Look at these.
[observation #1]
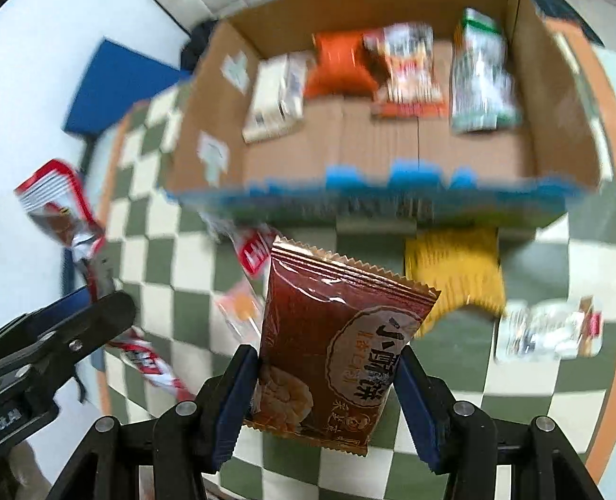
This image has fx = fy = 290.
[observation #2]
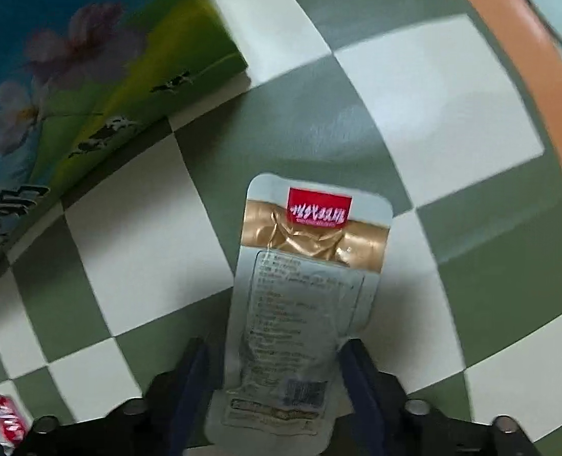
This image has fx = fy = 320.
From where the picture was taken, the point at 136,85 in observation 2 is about 9.3 cm away.
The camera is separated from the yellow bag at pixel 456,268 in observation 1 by 25.0 cm.
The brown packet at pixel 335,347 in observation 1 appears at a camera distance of 10.0 cm.
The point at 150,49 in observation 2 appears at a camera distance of 7.9 cm.
